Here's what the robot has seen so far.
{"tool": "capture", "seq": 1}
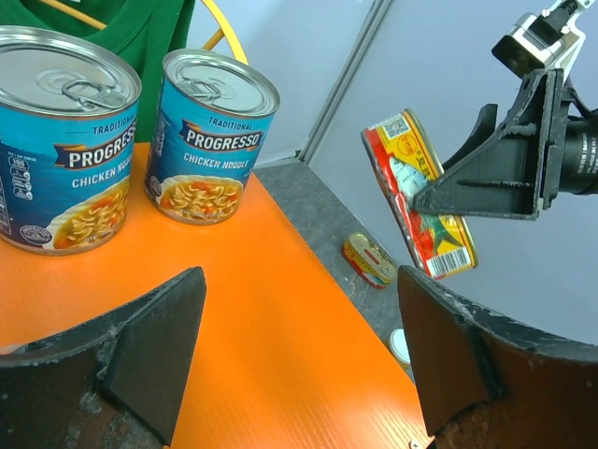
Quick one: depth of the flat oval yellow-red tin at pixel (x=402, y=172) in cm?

28.4 cm

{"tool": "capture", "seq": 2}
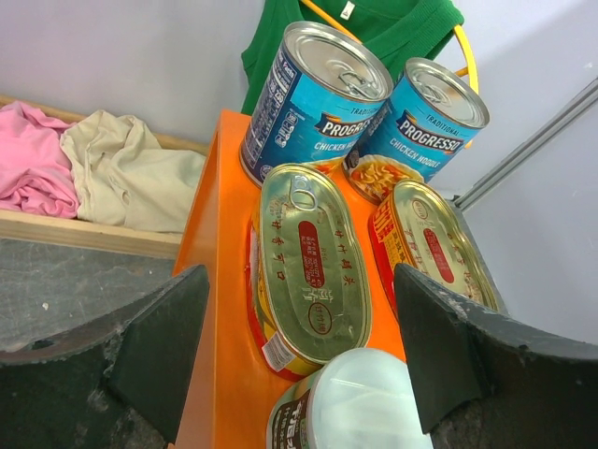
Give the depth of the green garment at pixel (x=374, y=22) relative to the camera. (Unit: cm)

39.8 cm

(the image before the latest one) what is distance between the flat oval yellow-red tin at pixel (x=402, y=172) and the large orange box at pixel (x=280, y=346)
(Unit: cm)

16.0 cm

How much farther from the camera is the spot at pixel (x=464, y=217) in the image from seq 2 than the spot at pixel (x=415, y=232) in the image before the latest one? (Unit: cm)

81.5 cm

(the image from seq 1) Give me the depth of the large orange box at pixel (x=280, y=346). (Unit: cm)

26.1 cm

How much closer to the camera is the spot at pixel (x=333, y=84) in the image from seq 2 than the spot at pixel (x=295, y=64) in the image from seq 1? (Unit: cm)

59.5 cm

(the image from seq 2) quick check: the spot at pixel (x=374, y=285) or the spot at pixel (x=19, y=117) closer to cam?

The spot at pixel (x=374, y=285)

